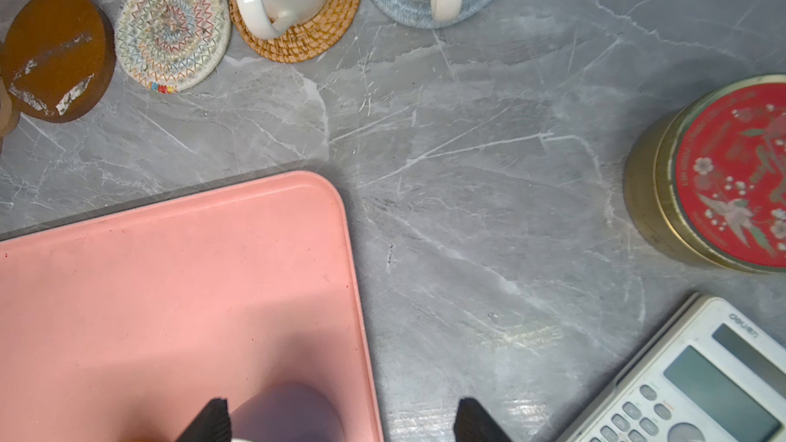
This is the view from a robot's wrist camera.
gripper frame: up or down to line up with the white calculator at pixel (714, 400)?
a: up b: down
b
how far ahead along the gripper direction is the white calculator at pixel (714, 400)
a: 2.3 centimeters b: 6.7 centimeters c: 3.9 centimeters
b
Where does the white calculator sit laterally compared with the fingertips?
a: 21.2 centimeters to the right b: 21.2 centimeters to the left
a
